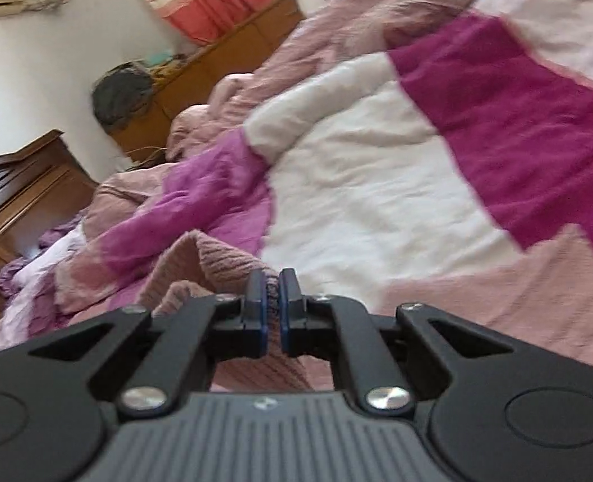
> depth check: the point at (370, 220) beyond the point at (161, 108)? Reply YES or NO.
NO.
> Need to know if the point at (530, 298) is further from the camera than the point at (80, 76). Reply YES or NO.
NO.
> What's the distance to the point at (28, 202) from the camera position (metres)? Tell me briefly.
Around 1.55 metres.
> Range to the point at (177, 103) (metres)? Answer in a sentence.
The camera is 2.34 metres from the point at (177, 103).
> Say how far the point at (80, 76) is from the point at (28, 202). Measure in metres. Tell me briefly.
Approximately 1.33 metres.
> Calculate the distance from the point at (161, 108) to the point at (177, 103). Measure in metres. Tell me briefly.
approx 0.11 metres
